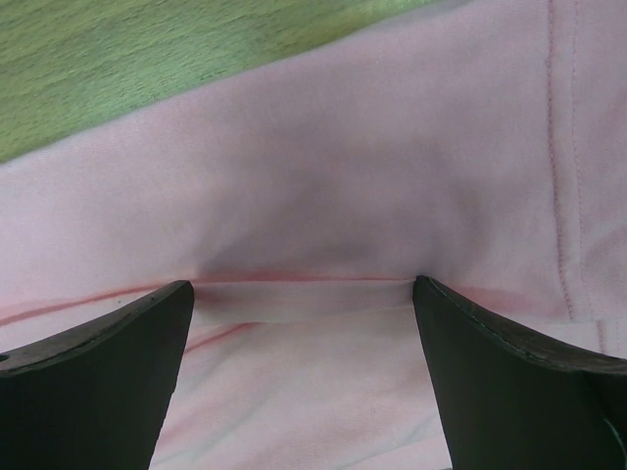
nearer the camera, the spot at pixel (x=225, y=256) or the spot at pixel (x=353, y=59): spot at pixel (x=353, y=59)
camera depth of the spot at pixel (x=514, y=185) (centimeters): 14
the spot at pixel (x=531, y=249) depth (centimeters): 15
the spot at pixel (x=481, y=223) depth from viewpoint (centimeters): 14
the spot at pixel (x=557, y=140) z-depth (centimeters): 13
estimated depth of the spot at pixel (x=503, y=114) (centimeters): 13
